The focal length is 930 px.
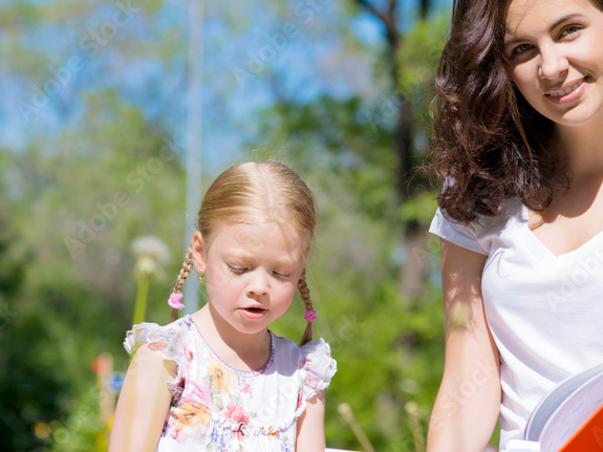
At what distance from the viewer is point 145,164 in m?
24.7

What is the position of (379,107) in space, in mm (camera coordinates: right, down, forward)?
(1044, -1591, 12521)

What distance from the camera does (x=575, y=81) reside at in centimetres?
214

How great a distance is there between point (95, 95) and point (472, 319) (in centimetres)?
2559

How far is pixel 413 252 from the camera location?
11274mm

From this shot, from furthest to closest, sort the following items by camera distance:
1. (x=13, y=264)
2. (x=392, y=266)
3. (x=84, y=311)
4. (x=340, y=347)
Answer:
(x=84, y=311), (x=392, y=266), (x=340, y=347), (x=13, y=264)

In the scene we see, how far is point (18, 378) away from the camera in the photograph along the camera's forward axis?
7623 millimetres

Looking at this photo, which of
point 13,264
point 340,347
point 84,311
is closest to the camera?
point 13,264

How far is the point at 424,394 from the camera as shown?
926 centimetres

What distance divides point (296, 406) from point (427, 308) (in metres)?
8.67

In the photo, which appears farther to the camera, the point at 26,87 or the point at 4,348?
the point at 26,87

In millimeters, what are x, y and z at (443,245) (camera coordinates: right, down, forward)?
(393, 55, 2575)

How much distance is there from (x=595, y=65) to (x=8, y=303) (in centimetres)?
635

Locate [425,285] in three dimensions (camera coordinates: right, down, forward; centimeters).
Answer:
(155, 75, 1159)

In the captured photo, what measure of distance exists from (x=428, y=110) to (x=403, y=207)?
7.55 m

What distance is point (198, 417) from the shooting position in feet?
7.60

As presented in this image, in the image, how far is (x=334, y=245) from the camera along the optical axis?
22.8 metres

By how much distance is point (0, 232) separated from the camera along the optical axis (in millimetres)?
24032

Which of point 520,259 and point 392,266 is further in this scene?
point 392,266

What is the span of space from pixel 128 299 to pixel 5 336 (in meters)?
17.5

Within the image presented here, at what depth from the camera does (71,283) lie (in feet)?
80.1

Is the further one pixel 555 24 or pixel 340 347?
pixel 340 347

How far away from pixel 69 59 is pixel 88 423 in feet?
51.7
